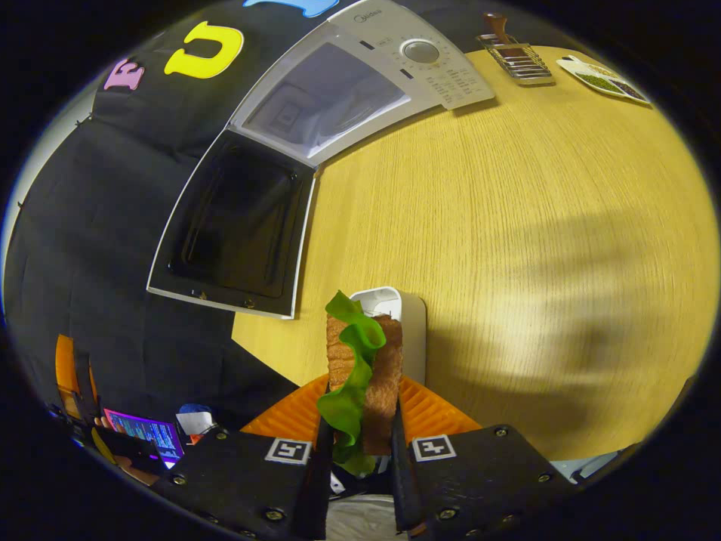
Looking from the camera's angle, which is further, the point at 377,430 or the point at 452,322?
the point at 452,322

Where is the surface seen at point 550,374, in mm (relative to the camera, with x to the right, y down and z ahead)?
(150, 91, 129)

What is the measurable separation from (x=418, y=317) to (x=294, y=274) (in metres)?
0.232

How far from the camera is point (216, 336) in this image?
0.997 metres

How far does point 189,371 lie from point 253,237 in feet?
3.188

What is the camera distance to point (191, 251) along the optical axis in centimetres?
26.1

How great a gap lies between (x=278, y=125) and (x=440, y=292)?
17.16 inches

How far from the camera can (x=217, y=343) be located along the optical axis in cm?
98.6

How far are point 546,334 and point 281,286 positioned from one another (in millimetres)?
340

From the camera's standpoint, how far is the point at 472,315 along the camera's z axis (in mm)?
194

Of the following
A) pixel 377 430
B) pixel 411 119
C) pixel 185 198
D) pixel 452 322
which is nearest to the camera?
pixel 377 430

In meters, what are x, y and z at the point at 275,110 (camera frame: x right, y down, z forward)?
(-0.154, -0.330, 0.330)

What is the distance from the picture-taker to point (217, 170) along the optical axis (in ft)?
0.999

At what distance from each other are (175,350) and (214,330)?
24.5 cm

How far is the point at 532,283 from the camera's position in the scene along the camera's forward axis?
165 millimetres

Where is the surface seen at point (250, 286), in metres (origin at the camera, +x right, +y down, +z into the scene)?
(-0.155, 0.025, 0.316)

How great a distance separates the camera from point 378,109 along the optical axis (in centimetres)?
31.7

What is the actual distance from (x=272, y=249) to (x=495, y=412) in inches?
14.51

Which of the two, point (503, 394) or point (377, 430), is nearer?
point (377, 430)

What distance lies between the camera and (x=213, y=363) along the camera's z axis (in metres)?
0.918

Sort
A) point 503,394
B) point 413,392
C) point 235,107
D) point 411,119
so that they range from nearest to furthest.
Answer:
point 413,392 → point 503,394 → point 411,119 → point 235,107

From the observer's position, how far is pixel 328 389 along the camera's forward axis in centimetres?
11.2
